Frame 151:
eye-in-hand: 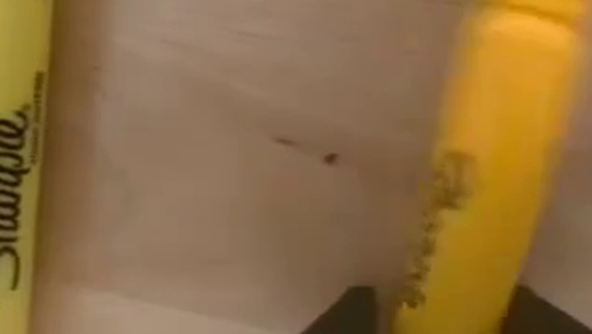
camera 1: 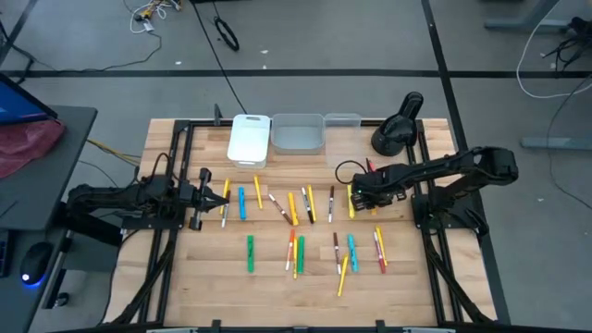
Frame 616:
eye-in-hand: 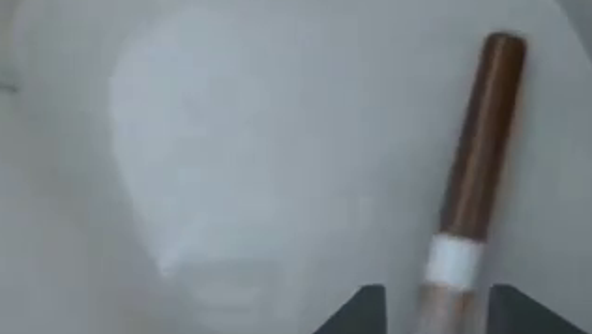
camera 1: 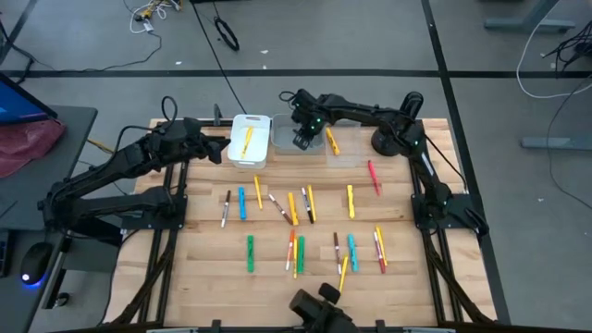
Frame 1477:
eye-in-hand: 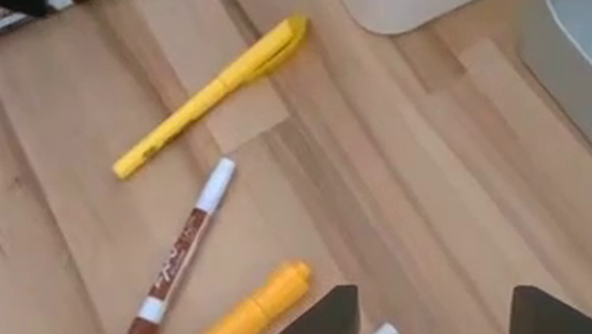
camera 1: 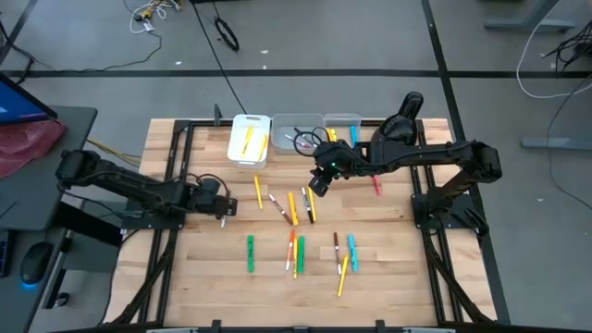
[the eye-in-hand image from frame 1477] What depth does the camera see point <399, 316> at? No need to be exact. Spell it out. Twenty-eight centimetres
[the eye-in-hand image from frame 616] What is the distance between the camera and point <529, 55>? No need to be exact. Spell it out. Thirteen centimetres
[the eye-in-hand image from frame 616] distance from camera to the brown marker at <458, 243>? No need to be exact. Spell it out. Thirteen centimetres
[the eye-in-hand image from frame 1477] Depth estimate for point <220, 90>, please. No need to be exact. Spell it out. Thirty-four centimetres
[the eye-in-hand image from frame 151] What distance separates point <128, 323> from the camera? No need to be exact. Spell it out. Eleven centimetres
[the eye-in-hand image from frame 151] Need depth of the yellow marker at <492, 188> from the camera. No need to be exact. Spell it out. Eight centimetres
